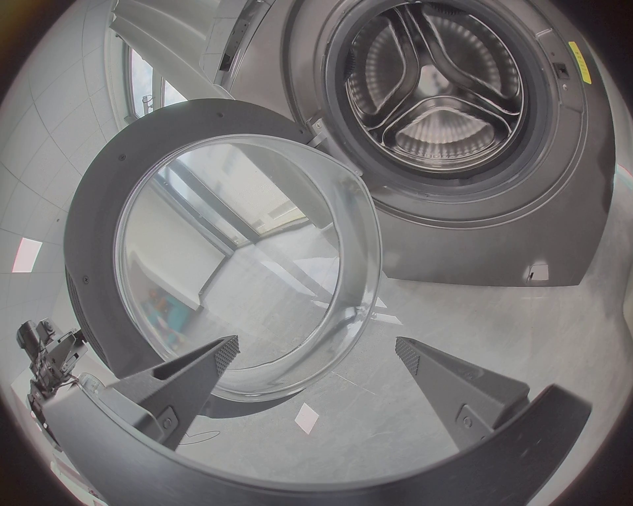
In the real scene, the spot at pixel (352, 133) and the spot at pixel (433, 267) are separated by 38 centimeters, point to point.
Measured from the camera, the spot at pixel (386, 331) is 47 centimeters away.
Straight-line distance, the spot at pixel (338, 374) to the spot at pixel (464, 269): 48 centimeters.
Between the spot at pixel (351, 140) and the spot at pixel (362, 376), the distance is 58 centimeters.
